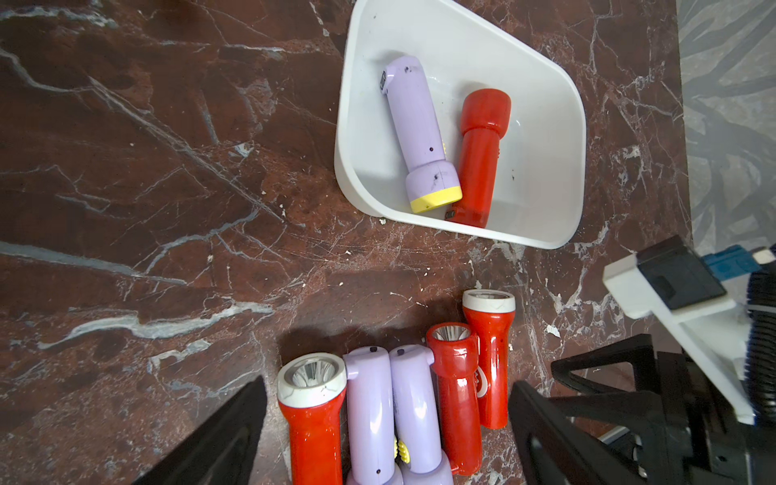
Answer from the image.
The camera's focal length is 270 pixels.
1. Given the wrist camera frame, should the end effector be moved up or down to point directly at the storage box at (546, 125)?
Up.
2. From where this photo was taken, how far away is the storage box at (546, 125)?
Around 29.6 cm.
3. For the storage box at (546, 125), what's the left/right correction for the gripper?
Right by 17.4 cm.
